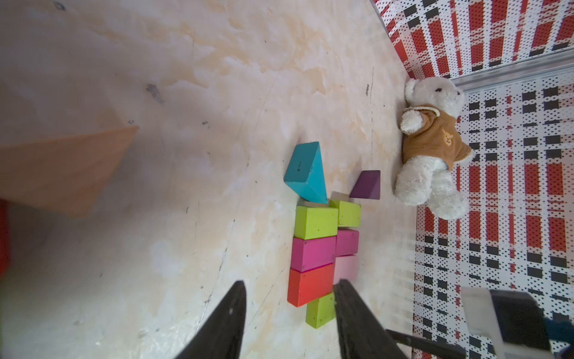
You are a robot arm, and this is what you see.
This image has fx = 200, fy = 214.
When the purple triangle at [366, 186] and the surface at [249, 316] are compared by distance to the camera, the closer is the surface at [249, 316].
The Euclidean distance from the surface at [62, 148] to the teal triangle at [305, 172] measures 14.5 centimeters.
The surface at [122, 151] has a depth from the camera of 8.5 centimeters.
